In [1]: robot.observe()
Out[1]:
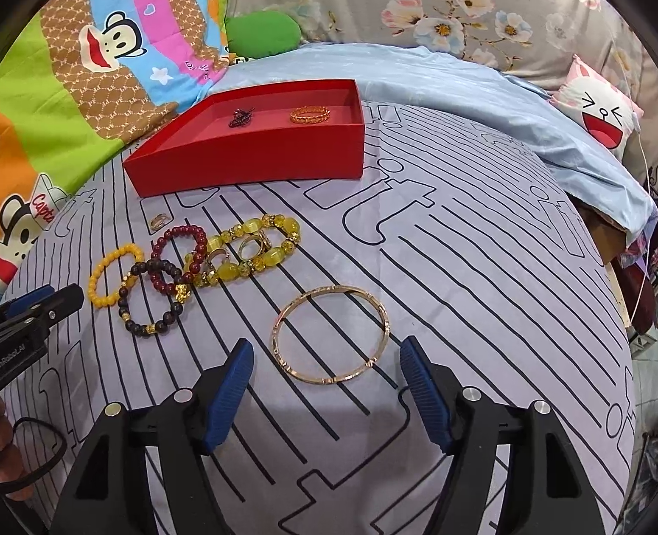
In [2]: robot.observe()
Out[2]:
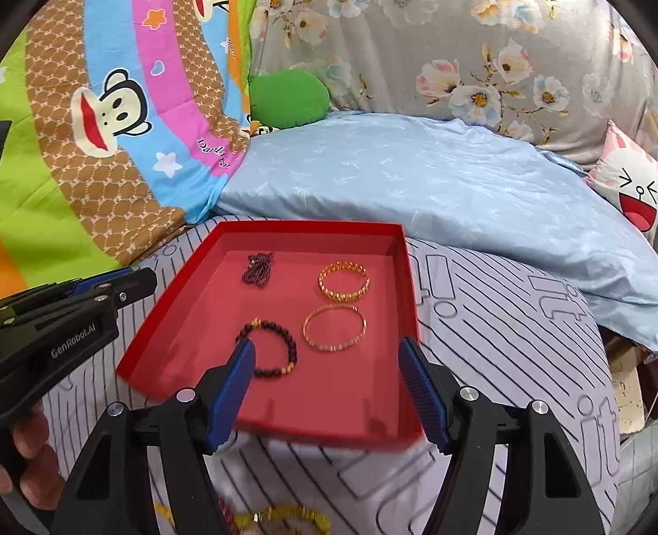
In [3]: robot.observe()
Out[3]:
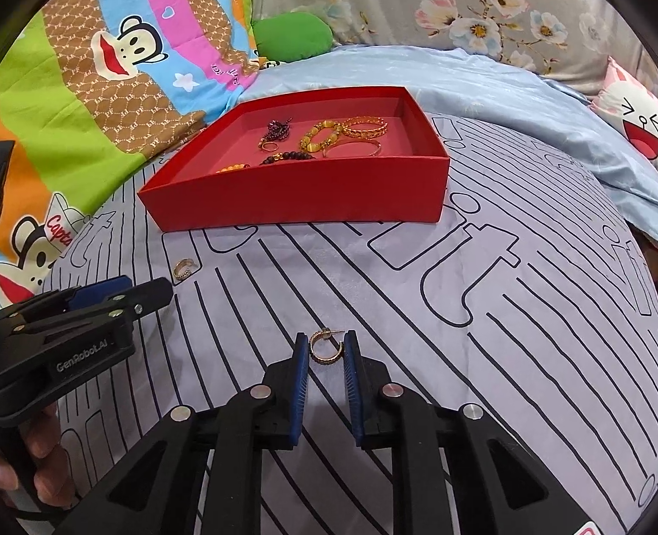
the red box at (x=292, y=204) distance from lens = 17.1 cm
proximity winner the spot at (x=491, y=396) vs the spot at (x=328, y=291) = the spot at (x=491, y=396)
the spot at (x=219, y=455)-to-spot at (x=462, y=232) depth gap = 11.5 cm
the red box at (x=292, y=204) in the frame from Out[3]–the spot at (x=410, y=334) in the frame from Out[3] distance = 11.0 cm
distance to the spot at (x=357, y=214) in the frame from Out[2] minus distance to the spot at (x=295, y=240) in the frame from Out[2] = 5.1 cm
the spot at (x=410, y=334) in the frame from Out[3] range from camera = 12.5 cm
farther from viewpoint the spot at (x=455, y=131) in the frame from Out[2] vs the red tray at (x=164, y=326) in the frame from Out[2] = the spot at (x=455, y=131) in the frame from Out[2]
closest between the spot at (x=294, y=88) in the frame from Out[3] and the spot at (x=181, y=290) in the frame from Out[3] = the spot at (x=181, y=290) in the frame from Out[3]
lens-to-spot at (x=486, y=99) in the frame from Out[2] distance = 72.9 cm
